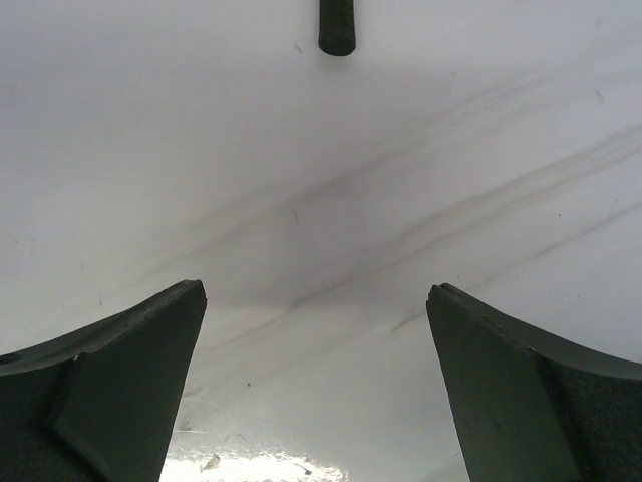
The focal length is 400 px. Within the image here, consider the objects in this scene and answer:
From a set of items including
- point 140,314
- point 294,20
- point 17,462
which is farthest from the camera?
point 294,20

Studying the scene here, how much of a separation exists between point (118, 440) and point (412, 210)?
0.17 metres

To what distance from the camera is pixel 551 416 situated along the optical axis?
2.85 inches

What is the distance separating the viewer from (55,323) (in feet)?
0.65

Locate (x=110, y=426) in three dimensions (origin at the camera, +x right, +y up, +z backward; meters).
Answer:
(-0.046, -0.040, -0.085)

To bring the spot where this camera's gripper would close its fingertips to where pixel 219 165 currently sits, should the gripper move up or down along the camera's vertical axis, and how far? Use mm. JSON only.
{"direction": "up", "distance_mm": 60}

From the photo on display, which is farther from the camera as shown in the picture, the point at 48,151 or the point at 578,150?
the point at 578,150

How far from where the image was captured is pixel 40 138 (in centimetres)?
20.3

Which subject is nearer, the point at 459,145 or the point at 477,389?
the point at 477,389

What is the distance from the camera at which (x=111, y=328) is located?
0.309 feet

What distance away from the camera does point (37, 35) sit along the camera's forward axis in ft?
0.68

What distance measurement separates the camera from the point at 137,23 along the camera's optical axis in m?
0.21

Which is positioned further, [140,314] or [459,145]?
[459,145]

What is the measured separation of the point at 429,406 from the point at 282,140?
0.535ft

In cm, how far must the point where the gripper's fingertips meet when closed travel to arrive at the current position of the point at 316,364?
7.3

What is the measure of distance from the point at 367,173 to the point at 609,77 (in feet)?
0.53

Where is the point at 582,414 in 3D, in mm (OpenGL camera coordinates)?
(42, -28, -64)

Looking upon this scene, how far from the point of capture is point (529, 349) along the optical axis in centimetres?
8.3

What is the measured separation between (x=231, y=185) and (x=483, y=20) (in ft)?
0.57

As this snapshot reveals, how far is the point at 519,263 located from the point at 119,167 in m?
0.22

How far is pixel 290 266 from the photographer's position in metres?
0.21

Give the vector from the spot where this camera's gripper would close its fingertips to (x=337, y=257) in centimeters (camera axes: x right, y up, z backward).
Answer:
(1.3, 1.1, -6.2)

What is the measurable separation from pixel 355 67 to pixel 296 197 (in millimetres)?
81

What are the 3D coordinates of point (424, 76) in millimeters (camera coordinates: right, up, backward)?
(57, 95, -223)

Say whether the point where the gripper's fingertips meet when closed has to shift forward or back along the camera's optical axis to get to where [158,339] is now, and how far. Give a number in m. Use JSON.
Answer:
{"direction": "back", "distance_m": 0.040}

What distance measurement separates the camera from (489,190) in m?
0.22

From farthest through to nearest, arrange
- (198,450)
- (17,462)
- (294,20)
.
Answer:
(294,20), (198,450), (17,462)
